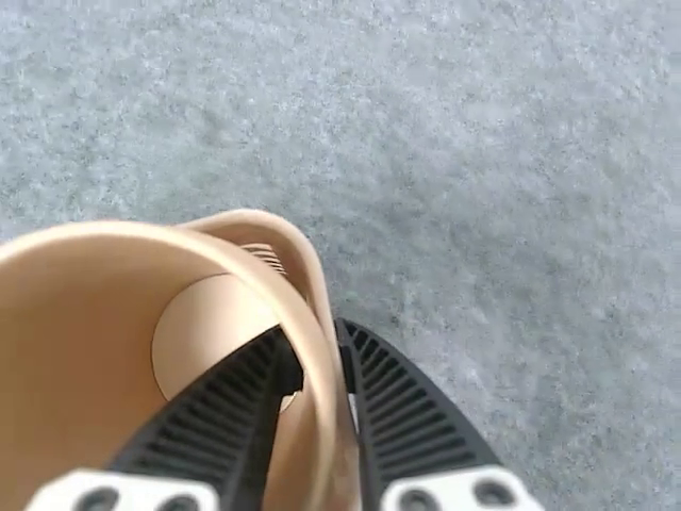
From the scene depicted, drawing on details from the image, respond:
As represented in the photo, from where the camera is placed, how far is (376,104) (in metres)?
0.276

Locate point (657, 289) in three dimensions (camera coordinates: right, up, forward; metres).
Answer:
(0.182, -0.020, 0.276)

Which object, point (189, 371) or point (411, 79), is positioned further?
point (411, 79)

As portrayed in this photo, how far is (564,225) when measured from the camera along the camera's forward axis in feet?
0.900

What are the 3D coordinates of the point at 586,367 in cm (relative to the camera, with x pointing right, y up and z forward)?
(13.9, -6.3, 26.9)

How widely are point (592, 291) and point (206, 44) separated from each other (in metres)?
0.259

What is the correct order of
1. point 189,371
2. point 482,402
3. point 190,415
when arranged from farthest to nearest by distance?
point 482,402
point 189,371
point 190,415

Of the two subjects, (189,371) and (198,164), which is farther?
(198,164)

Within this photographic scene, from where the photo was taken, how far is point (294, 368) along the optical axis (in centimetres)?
11.9

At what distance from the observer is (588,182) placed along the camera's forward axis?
0.277 m

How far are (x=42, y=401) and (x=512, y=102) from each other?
0.266 meters

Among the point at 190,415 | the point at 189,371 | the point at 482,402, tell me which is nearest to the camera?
the point at 190,415

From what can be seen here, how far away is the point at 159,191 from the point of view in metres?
0.267

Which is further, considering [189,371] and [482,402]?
[482,402]

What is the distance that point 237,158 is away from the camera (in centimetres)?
27.0

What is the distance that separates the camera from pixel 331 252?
0.876ft

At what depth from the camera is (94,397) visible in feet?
0.514

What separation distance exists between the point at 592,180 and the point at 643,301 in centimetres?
7.4

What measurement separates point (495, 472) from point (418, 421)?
0.062 feet

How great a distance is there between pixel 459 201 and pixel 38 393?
0.216 meters

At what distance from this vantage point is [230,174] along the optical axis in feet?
0.882

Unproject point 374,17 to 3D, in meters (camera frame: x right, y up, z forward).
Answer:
(0.022, 0.137, 0.281)

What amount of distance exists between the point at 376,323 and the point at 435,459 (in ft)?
0.589
